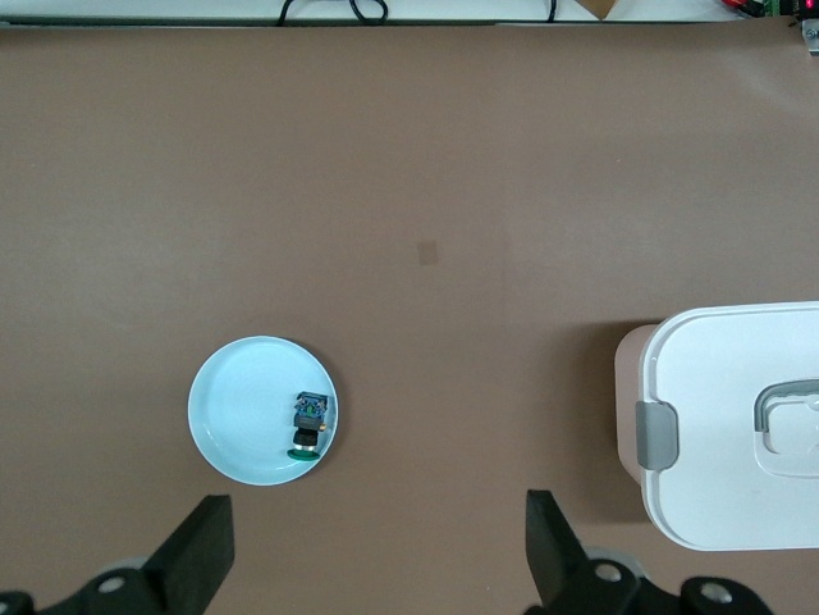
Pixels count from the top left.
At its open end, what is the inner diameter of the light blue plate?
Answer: about 174 millimeters
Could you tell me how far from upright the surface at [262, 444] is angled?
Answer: about 90°
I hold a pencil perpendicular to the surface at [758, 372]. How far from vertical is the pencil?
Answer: about 1°
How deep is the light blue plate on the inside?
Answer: about 15 millimeters
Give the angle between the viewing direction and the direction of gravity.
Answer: about 1°
